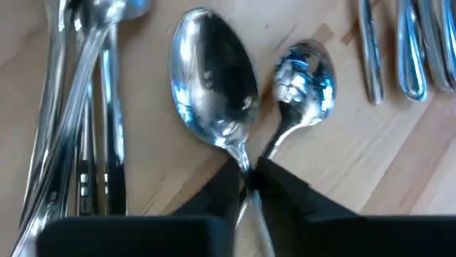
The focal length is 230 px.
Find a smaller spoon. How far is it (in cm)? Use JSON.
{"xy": [303, 78], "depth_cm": 11.7}
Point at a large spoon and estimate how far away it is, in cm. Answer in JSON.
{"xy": [213, 85], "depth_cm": 10.7}
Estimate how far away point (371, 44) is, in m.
0.129
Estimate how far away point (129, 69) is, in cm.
10.6
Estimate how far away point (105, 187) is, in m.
0.102
